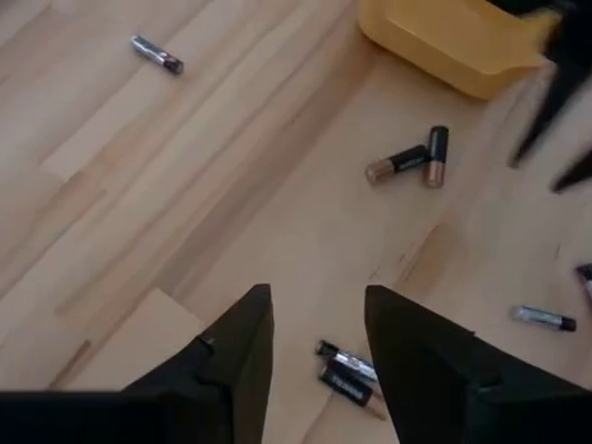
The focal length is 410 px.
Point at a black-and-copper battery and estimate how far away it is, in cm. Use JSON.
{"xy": [439, 133], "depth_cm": 31.3}
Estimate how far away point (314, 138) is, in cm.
31.4
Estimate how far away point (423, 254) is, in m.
0.297
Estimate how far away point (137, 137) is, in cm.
29.8
